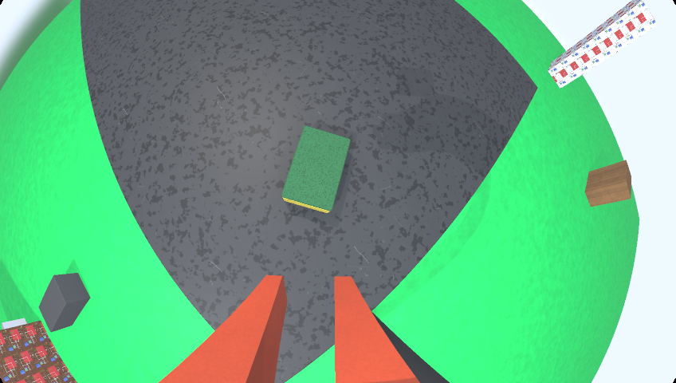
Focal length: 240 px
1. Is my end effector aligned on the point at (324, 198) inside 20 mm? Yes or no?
No
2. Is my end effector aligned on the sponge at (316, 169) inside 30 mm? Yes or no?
Yes
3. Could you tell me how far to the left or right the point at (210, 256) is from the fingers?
Left: 15.9 cm
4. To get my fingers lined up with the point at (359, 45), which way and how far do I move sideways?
Right: 5.7 cm
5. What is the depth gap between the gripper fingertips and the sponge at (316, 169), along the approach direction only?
21.9 cm
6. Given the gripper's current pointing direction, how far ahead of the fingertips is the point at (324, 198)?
20.2 cm
